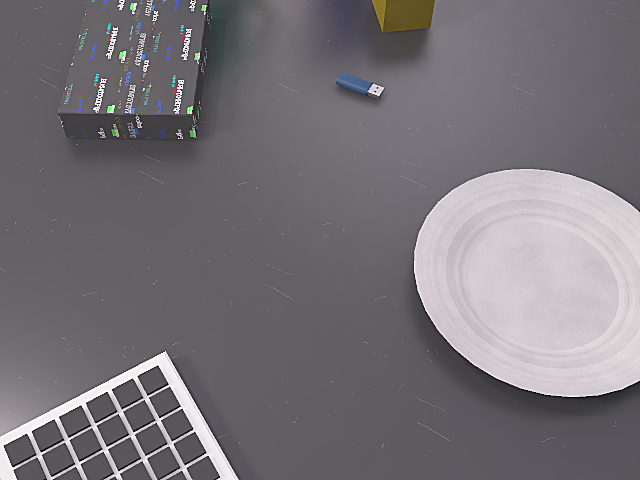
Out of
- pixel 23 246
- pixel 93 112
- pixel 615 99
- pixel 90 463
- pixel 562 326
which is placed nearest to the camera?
pixel 90 463

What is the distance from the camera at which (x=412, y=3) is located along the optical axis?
2.469 ft

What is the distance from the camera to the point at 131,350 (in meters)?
0.571

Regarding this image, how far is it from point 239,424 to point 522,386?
0.197 m

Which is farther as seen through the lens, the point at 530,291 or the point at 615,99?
the point at 615,99

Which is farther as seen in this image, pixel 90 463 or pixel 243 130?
pixel 243 130

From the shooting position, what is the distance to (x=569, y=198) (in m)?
0.643

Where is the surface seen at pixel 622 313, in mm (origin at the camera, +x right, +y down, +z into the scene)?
(228, 56, 590)

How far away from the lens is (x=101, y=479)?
50.0 centimetres

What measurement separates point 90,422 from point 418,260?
263mm

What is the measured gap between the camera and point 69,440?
51.4cm

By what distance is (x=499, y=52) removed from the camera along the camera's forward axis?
76.3 cm

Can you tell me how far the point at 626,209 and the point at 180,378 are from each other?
0.375 metres

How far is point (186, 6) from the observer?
747mm

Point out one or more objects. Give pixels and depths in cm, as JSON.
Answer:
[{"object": "plug", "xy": [359, 85], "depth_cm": 72.1}]

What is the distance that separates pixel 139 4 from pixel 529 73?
1.243ft

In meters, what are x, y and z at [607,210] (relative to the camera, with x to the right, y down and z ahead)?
(0.233, -0.024, 0.634)

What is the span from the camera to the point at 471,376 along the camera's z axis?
1.851 ft
